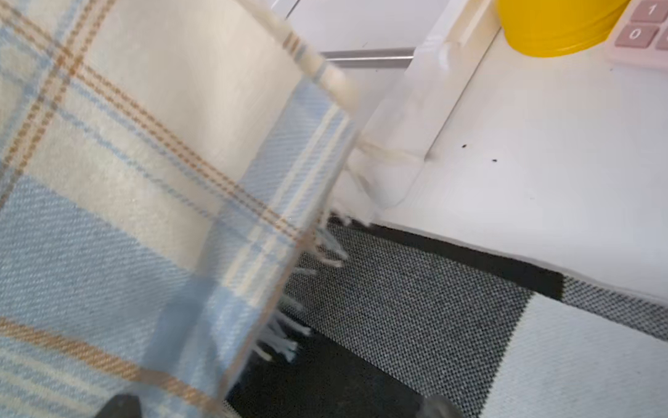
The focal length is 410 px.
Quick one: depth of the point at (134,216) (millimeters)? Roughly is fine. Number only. 164
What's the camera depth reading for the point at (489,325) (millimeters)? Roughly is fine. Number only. 249
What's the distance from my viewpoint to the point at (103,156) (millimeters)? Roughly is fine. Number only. 154
